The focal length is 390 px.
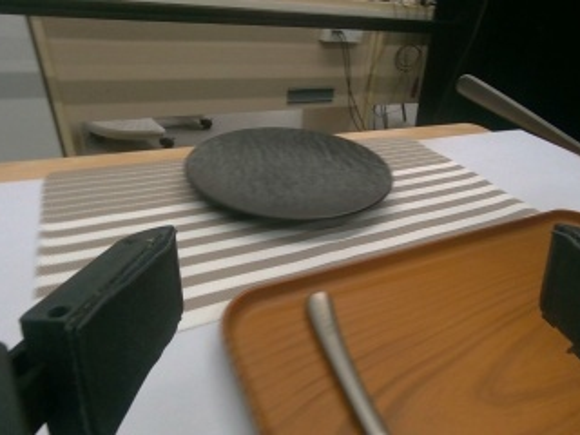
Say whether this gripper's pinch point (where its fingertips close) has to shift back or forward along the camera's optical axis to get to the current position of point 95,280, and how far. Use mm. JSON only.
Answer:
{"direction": "back", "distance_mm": 42}

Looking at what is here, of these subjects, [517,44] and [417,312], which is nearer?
[417,312]

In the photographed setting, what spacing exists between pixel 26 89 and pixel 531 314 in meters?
1.396

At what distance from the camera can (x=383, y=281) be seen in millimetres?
288

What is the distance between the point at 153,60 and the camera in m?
1.332

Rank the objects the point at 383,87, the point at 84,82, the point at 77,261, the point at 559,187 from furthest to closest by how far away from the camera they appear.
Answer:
1. the point at 383,87
2. the point at 84,82
3. the point at 559,187
4. the point at 77,261

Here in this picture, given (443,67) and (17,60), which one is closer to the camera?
(17,60)

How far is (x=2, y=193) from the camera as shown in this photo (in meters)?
0.366

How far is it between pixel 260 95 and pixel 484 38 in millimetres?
841

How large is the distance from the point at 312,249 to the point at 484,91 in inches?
6.82

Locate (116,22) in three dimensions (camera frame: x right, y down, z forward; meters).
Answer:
(-0.528, -0.597, 1.236)

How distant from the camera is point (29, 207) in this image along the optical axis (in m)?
0.348

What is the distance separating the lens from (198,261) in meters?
0.300

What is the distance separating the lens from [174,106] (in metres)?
1.437

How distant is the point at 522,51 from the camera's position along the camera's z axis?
4.497ft

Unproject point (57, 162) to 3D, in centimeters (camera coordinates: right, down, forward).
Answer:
(-26.7, -6.4, 47.0)

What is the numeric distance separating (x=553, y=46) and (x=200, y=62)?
1.183 metres

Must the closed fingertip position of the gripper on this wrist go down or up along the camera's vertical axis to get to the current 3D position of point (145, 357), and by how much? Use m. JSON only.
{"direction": "down", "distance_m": 0.020}

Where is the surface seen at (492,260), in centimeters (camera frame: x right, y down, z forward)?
(17.0, 3.6, 31.9)

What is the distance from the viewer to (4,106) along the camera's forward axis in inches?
47.04

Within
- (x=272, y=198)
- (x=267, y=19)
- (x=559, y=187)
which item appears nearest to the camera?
(x=272, y=198)

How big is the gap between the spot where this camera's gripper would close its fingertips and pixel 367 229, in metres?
0.243

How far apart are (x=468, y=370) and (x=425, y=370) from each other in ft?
0.088

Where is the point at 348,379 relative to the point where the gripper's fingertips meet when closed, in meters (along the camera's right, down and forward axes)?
(0.014, 0.080, 0.097)

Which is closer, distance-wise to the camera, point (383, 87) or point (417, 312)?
point (417, 312)

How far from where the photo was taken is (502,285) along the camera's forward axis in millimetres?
291

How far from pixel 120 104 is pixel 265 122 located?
95.8 cm
